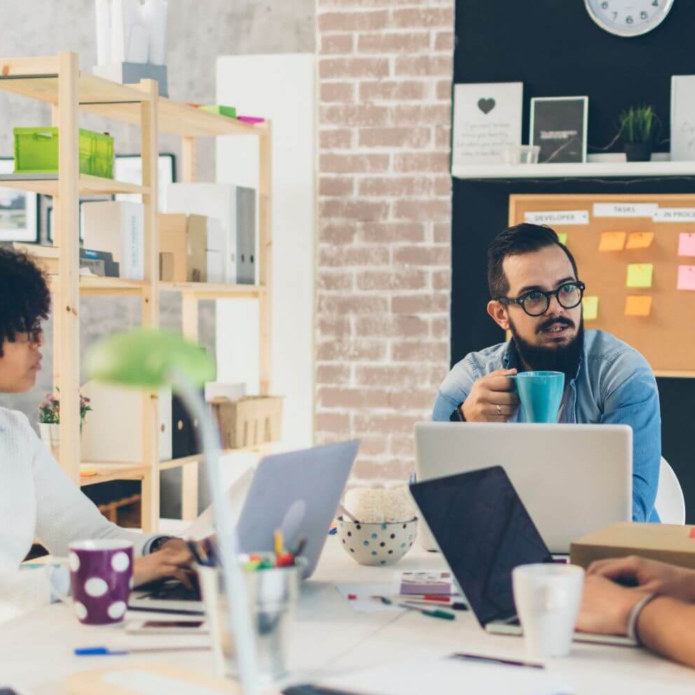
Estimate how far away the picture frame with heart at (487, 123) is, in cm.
419.5
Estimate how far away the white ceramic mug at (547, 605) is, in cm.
142.9
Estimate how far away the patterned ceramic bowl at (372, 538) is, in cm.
204.1
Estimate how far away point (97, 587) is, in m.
1.578
